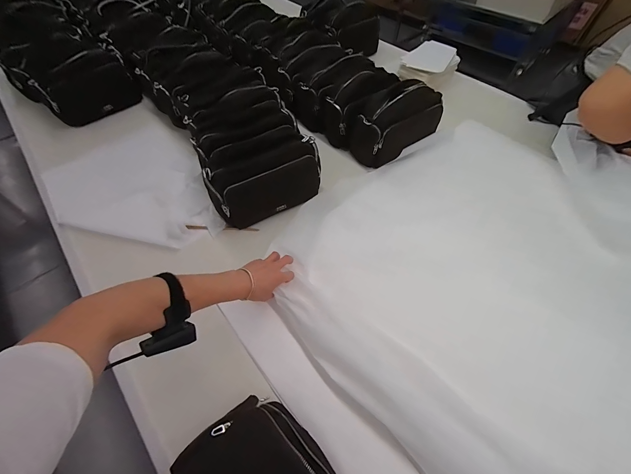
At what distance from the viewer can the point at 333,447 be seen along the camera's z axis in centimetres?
45.4

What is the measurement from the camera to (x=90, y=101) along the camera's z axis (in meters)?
0.860

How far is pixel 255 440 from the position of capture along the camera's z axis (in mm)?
345

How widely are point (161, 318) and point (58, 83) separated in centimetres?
90.6

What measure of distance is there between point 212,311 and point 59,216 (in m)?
0.490

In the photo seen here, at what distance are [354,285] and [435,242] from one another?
25.4 centimetres

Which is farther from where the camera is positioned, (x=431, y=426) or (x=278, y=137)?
(x=278, y=137)

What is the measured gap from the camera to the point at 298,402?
0.476 metres

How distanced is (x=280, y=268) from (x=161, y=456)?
1.194 feet

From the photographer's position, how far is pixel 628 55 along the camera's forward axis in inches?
24.02

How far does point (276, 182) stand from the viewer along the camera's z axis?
2.037 feet

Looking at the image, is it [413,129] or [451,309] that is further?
[413,129]

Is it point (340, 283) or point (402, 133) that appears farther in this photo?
point (402, 133)

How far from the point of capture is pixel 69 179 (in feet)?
2.362

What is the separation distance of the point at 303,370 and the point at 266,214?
0.358 meters

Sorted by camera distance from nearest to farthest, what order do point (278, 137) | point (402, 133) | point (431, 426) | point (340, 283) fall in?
point (431, 426) → point (340, 283) → point (278, 137) → point (402, 133)

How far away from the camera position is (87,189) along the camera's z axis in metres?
0.682

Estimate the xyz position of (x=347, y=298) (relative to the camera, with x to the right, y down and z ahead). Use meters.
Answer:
(0.068, 0.131, 0.570)

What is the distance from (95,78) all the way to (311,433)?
1.167 meters

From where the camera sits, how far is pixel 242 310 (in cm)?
52.2

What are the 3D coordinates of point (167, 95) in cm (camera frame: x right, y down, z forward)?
(-45.5, -43.4, 82.9)

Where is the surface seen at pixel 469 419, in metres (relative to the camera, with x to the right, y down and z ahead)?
(0.258, 0.306, 0.453)

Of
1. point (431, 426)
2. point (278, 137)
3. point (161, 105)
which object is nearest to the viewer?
point (431, 426)
